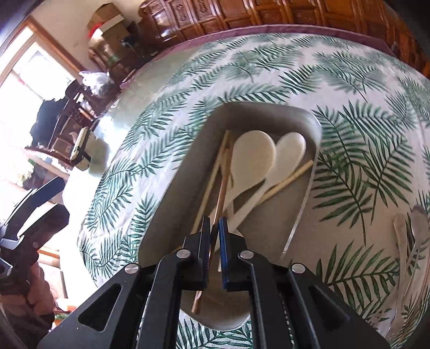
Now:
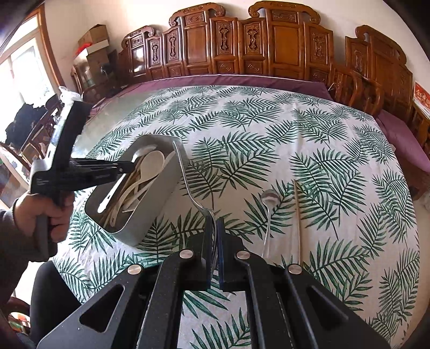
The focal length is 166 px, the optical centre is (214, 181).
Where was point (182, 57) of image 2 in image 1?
[215, 11]
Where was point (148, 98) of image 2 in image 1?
[193, 54]
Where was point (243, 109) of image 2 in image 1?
[344, 66]
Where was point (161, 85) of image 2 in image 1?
[199, 42]
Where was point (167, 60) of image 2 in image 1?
[198, 17]
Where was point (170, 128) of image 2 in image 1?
[251, 88]
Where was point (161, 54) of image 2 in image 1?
[189, 12]
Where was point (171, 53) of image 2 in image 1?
[200, 9]
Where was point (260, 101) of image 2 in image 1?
[355, 57]
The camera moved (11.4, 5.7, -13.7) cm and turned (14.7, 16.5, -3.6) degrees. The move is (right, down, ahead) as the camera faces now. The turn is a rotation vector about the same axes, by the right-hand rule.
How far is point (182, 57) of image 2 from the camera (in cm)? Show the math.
In image 1: (215, 11)
Lens distortion: too large to triangulate
Estimated depth ≈ 111.7 cm
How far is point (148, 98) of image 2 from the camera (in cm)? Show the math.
In image 1: (193, 54)
Lens distortion: too large to triangulate
Estimated depth ≈ 64.5 cm
